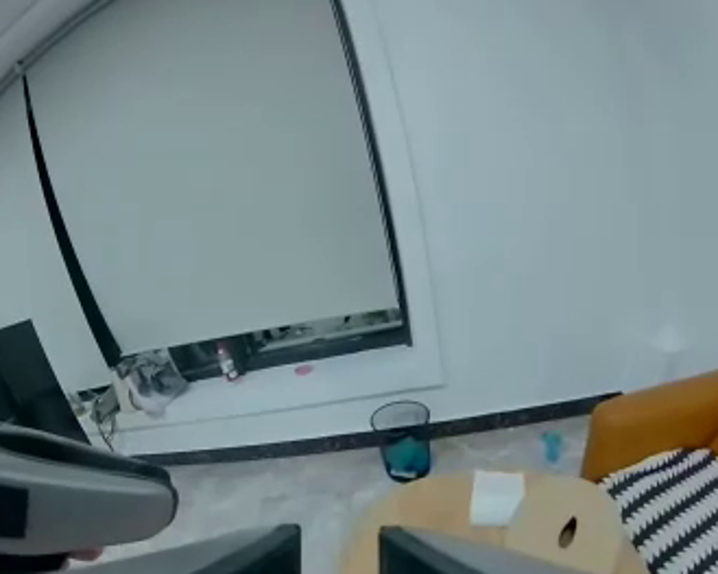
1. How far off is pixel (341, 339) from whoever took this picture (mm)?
approx. 1672 mm
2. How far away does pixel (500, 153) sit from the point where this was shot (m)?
approx. 1.141 m
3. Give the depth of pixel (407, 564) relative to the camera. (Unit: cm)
approx. 7.2 cm
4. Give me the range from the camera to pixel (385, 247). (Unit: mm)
approx. 1384 mm
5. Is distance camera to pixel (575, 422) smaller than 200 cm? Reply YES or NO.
YES
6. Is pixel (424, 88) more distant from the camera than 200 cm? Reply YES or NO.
NO
